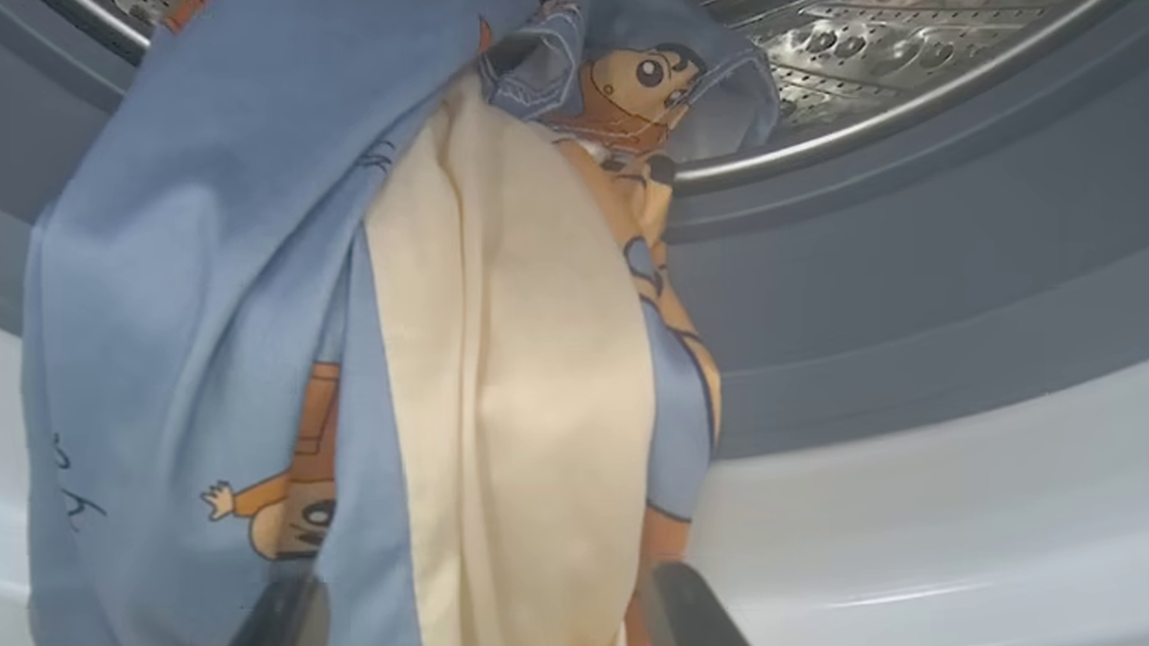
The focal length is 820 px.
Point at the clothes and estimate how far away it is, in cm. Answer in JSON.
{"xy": [212, 277], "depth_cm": 13.6}
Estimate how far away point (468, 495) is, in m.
0.14
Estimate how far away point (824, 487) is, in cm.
18.1
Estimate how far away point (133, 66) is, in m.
0.18
